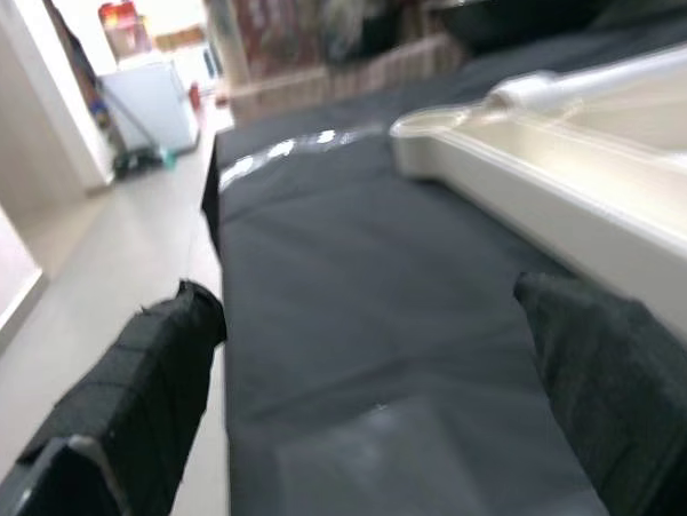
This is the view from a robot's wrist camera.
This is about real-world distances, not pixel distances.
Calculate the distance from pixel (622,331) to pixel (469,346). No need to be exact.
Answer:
12 centimeters
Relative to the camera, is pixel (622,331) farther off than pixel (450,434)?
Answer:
No
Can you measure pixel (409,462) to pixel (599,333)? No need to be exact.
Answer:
9 centimeters
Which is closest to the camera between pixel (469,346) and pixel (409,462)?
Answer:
Pixel (409,462)
